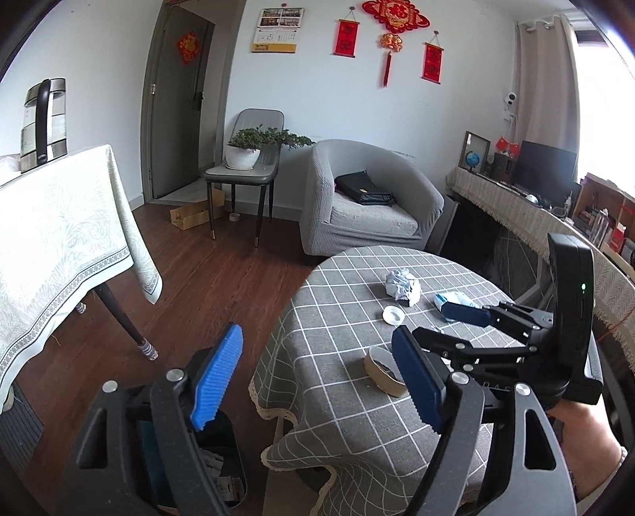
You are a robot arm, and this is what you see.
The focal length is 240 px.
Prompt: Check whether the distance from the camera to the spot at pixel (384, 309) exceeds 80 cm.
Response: No

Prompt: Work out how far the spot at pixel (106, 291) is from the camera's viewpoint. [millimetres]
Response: ~495 mm

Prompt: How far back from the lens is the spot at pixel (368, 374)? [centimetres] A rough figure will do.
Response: ~25 cm

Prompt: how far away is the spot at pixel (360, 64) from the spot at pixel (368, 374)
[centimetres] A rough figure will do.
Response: ~178 cm

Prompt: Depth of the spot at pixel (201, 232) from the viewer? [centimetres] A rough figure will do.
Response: ~153 cm

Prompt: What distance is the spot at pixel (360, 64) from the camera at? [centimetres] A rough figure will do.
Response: ~123 cm

